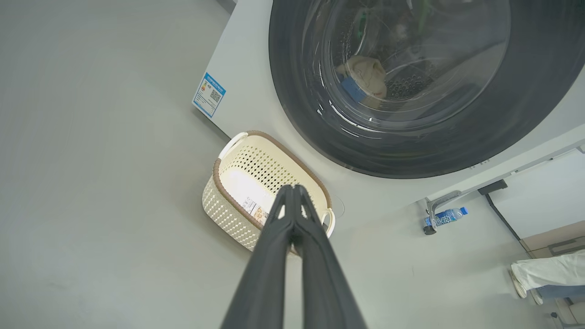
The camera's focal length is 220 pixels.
How far away from the viewer does the point at <228, 84> sit? Answer in centimetres. Answer in JSON.
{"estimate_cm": 52.8}
What's the z-distance of the point at <93, 121> from the camera? Answer in centimetres. Answer in JSON.
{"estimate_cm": 45.0}
Which one is less deep in the scene, the point at <471, 98> or the point at <386, 129>? Answer in JSON.
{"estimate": "point at <471, 98>"}
Of the point at <79, 105> and the point at <82, 264>, is the latter farther from the camera? Answer in JSON.
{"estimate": false}
dist the point at <82, 264> to the point at <93, 121>? Answer in centimetres. Answer in JSON.
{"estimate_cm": 28.6}
Estimate the true distance between the point at <79, 105> and the point at <471, 98>. Answer in centimetres. Answer in JSON.
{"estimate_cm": 76.4}
The point at <351, 222> is how far from the camera? Answer in centimetres. Answer in JSON.
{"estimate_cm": 62.7}
